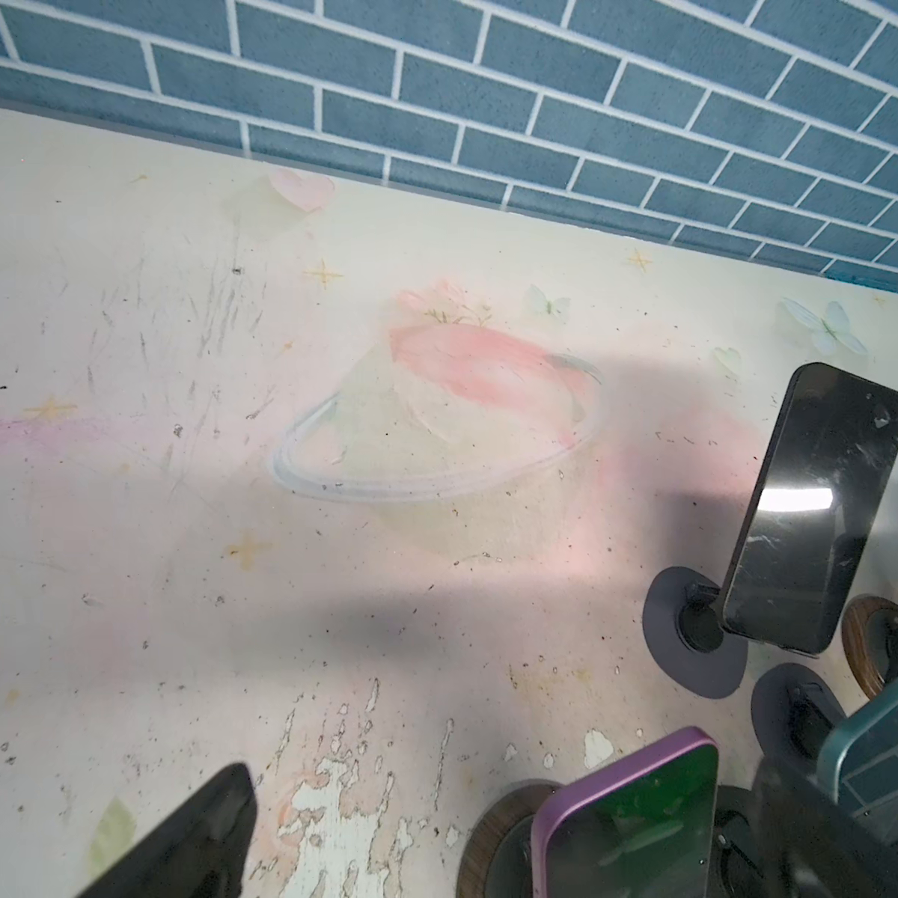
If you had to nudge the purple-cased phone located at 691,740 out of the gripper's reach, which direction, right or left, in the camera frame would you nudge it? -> right
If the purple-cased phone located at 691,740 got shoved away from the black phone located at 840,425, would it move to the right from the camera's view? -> no
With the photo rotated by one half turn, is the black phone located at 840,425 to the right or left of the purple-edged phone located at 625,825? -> left
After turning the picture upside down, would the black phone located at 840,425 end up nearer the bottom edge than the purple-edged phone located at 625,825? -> yes
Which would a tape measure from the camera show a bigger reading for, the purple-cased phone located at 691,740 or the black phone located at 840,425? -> the black phone
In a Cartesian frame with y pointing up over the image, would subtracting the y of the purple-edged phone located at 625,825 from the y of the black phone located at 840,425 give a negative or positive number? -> positive
